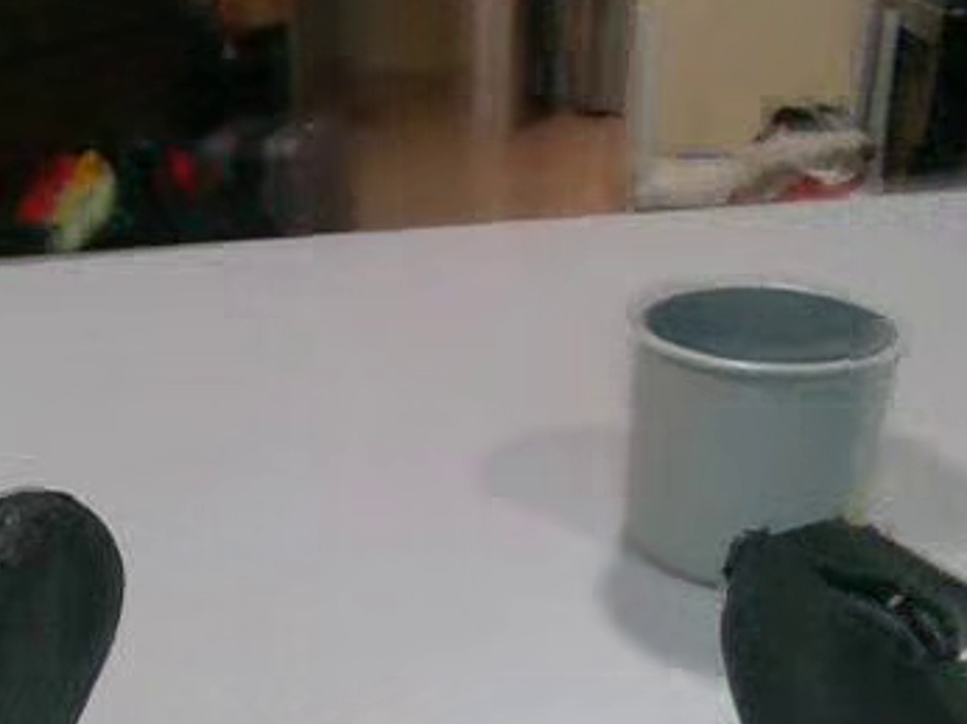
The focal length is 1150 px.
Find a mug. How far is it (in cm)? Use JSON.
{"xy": [761, 426], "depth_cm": 34.6}
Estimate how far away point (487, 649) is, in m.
0.356
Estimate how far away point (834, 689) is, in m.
0.082
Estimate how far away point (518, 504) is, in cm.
43.3
